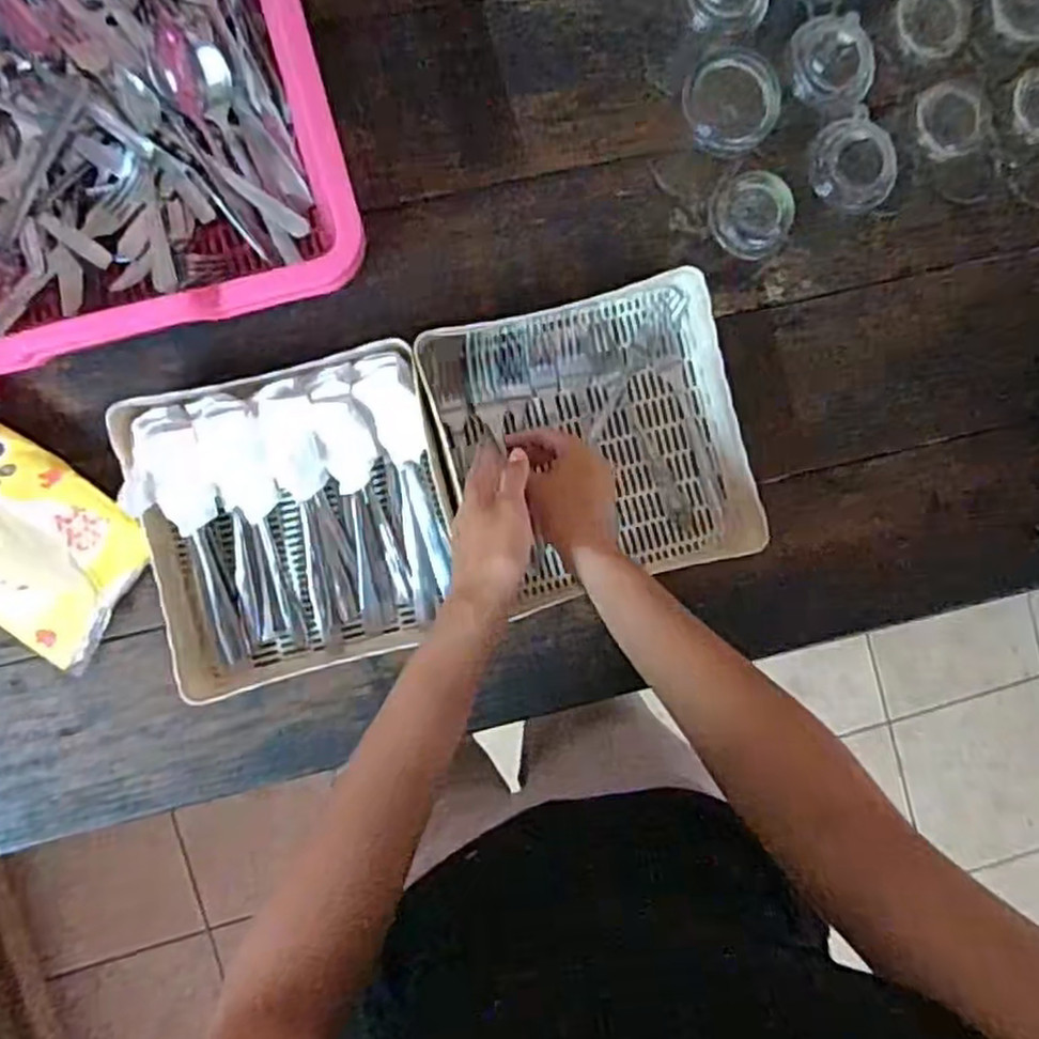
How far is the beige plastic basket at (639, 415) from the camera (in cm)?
59.9
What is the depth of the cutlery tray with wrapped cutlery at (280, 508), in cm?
58.1
